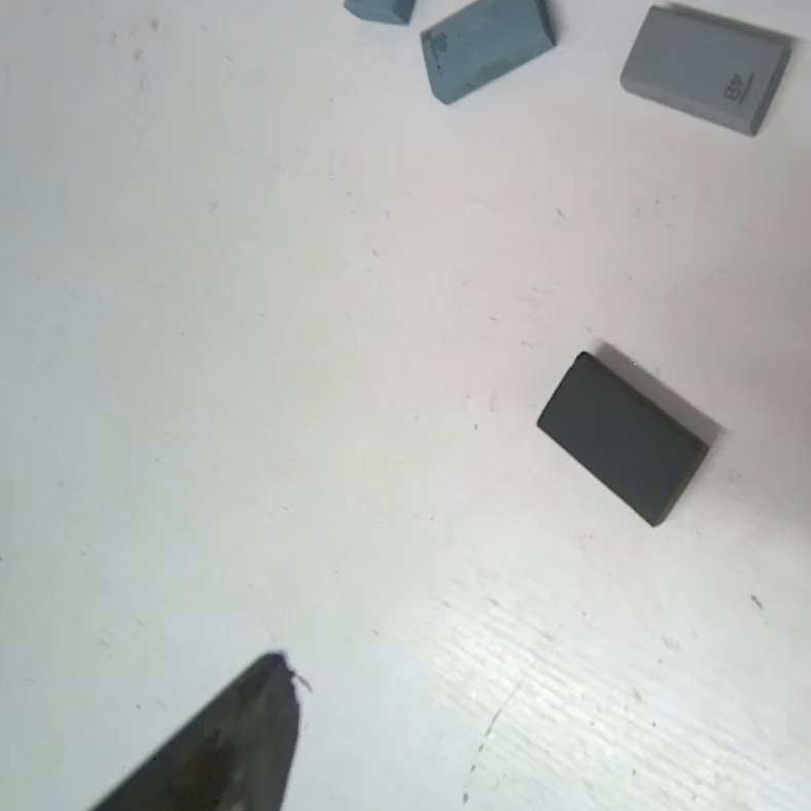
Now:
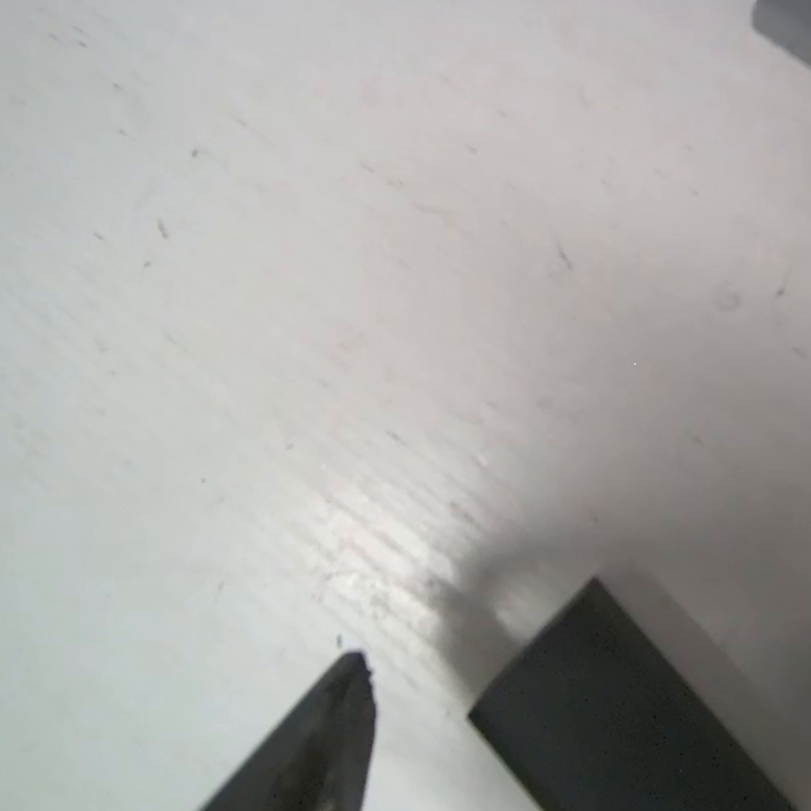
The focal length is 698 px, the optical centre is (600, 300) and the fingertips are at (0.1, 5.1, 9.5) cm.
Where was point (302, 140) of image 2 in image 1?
[437, 193]
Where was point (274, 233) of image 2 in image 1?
[428, 239]
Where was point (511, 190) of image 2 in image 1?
[534, 189]
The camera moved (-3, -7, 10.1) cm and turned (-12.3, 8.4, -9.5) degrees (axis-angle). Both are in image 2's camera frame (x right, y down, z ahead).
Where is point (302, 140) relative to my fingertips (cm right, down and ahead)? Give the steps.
Match in image 1: (437, 193)
Lens distortion: small
Without the rotation = (437, 193) rotated by (12.3, -8.4, 9.5) degrees = (346, -15)
Parallax in y = -15 - 140 = -155 px
Pixels from centre = -15 - 300 = -315 px
Depth = (focal length * move down - pixels from centre * move ahead) / parallax = (698 * (-7) - (-315) * 10.1) / (-155) = (-4886 - (-3181.5)) / (-155) = -1704.5 / (-155) = 11.0 cm
Right of the camera = (x - centre x) * depth / focal length = (302 - 600) * 11.0 / 698 = -4.7 cm
Down from the camera = (y - centre y) * depth / focal length = (140 - 300) * 11.0 / 698 = -2.5 cm
Offset = (right, down, depth) - fingertips = (-4.7, -2.5, 11.0) - (0.1, 5.1, 9.5) = (-4.8, -7.6, 1.5) cm
Would the fingertips close on that exact spot? no
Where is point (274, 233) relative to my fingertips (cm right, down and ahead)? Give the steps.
Match in image 1: (428, 239)
Lens distortion: small
Without the rotation = (428, 239) rotated by (12.3, -8.4, 9.5) degrees = (330, 36)
Parallax in y = 36 - 233 = -197 px
Pixels from centre = 36 - 300 = -264 px
Depth = (focal length * move down - pixels from centre * move ahead) / parallax = (698 * (-7) - (-264) * 10.1) / (-197) = (-4886 - (-2666.4)) / (-197) = -2219.6 / (-197) = 11.3 cm
Right of the camera = (x - centre x) * depth / focal length = (274 - 600) * 11.3 / 698 = -5.3 cm
Down from the camera = (y - centre y) * depth / focal length = (233 - 300) * 11.3 / 698 = -1.1 cm
Offset = (right, down, depth) - fingertips = (-5.3, -1.1, 11.3) - (0.1, 5.1, 9.5) = (-5.4, -6.2, 1.8) cm
Would the fingertips close on that exact spot? no
